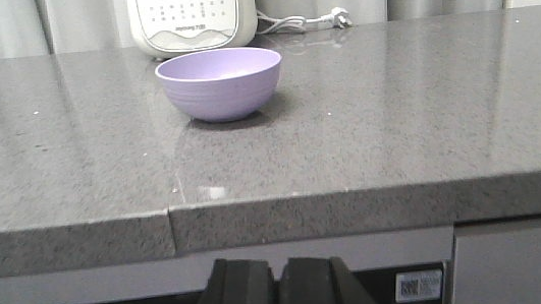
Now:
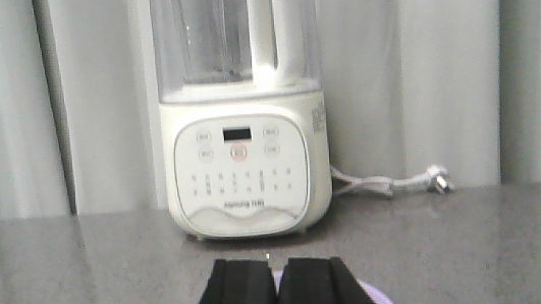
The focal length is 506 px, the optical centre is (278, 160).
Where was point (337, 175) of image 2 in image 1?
[264, 17]
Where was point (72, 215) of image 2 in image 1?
[51, 54]
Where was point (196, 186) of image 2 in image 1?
[153, 15]
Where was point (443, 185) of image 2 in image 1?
[343, 21]
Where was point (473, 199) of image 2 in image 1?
[363, 31]
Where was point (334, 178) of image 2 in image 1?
[261, 18]
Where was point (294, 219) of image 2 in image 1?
[228, 38]
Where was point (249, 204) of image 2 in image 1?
[194, 28]
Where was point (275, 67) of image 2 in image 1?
out of view
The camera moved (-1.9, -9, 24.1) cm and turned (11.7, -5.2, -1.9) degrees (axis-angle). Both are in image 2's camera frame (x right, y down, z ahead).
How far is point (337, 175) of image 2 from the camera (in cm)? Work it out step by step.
Match in image 1: (264, 17)
Lens distortion: small
With the camera's turn undone = (264, 17) rotated by (-11.7, 5.2, 1.9) degrees = (313, 124)
Parallax in y = 124 - 175 = -51 px
Pixels from centre = 124 - 160 = -36 px
Depth = (focal length · move down - pixels from centre · move ahead) / parallax = (506 · (-9) - (-36) · 24.1) / (-51) = (-4554 - (-867.6)) / (-51) = -3686.4 / (-51) = 72.3 cm
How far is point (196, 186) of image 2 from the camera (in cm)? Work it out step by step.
Match in image 1: (153, 15)
Lens distortion: small
With the camera's turn undone = (153, 15) rotated by (-11.7, 5.2, 1.9) degrees = (207, 121)
Parallax in y = 121 - 186 = -65 px
Pixels from centre = 121 - 160 = -39 px
Depth = (focal length · move down - pixels from centre · move ahead) / parallax = (506 · (-9) - (-39) · 24.1) / (-65) = (-4554 - (-939.9)) / (-65) = -3614.1 / (-65) = 55.6 cm
